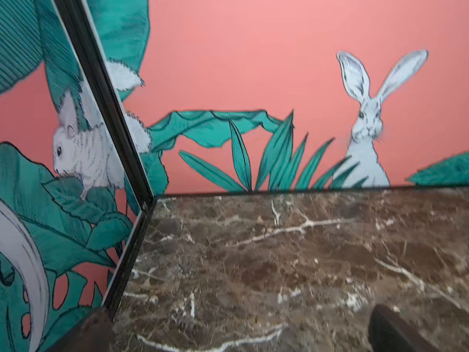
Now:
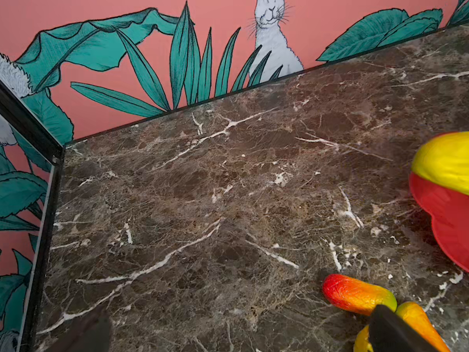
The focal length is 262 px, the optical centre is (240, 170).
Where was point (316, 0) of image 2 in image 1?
[416, 130]
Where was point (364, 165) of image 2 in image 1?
[454, 319]
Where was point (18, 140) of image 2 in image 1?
[125, 185]
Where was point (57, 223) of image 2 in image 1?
[134, 270]
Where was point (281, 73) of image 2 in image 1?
[365, 184]
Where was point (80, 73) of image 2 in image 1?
[189, 145]
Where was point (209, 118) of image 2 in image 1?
[287, 211]
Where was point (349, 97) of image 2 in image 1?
[440, 231]
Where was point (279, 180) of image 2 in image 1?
[351, 302]
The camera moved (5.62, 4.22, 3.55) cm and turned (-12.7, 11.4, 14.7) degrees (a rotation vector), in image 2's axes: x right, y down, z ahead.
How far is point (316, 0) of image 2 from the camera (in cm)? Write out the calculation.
In image 1: (416, 130)
Lens distortion: small, but non-square pixels can throw off triangulation
Estimated depth ≈ 53.6 cm
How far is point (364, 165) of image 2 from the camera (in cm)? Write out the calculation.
In image 1: (454, 319)
Lens distortion: small, but non-square pixels can throw off triangulation
Estimated depth ≈ 45.2 cm
